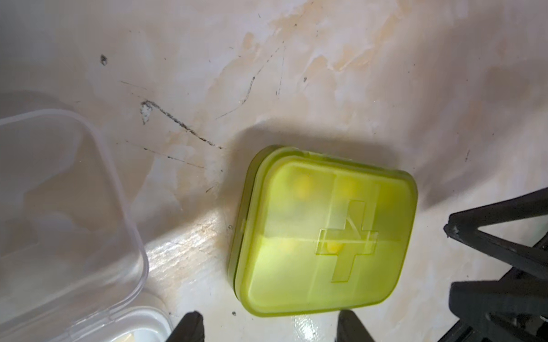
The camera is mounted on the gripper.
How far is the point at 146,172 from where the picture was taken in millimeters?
117 mm

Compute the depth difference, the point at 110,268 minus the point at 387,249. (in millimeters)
-46 mm

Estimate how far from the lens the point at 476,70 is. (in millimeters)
206 mm

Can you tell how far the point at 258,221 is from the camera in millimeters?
125 mm

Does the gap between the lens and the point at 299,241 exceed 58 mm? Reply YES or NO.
YES

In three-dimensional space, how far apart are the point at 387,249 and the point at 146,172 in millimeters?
124 mm

